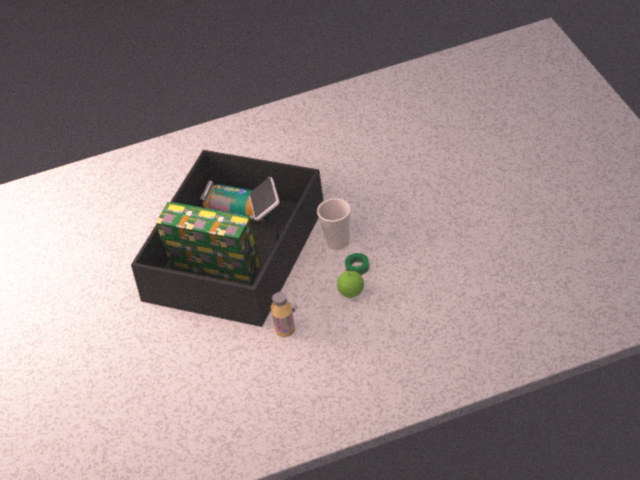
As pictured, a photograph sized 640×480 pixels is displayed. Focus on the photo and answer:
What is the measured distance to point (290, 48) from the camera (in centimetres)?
515.4

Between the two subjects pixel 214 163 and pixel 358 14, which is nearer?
pixel 214 163

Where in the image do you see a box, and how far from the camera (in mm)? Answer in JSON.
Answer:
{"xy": [209, 243], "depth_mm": 3086}

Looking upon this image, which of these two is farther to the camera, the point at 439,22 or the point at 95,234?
the point at 439,22

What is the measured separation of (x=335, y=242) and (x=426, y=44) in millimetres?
2056

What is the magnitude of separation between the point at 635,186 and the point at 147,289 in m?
1.161

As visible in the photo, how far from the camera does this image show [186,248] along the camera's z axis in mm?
3133

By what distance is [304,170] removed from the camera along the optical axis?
325.0 cm

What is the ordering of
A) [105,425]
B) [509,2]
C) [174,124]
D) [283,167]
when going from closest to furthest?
1. [105,425]
2. [283,167]
3. [174,124]
4. [509,2]

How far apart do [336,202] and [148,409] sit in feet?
2.135

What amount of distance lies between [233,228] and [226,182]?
0.346 meters

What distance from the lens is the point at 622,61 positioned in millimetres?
4899

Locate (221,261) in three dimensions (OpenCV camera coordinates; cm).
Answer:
(-22.1, 4.8, 312.5)

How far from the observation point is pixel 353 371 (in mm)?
2949

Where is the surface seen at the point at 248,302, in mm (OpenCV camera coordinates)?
(-155, 136, 3021)

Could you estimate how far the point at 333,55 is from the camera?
5096mm

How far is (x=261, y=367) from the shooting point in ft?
9.786

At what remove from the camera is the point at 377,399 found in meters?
2.888
